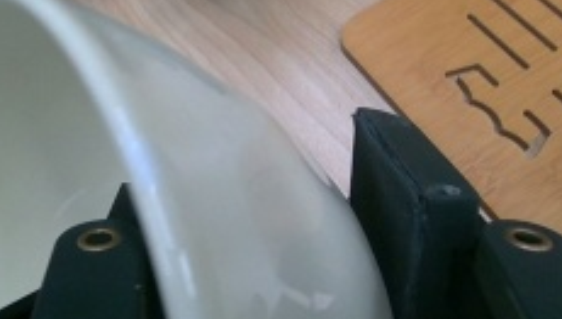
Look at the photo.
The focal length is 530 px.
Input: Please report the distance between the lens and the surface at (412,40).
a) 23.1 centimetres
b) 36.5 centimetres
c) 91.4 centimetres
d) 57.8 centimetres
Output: a
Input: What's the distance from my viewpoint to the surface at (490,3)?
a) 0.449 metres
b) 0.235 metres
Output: b
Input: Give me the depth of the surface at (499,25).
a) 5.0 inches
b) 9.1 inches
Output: b
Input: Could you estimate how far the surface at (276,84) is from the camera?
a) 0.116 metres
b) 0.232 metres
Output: b
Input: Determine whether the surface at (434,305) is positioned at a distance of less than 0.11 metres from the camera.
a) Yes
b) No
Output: a
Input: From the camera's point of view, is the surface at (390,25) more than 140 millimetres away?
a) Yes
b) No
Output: a
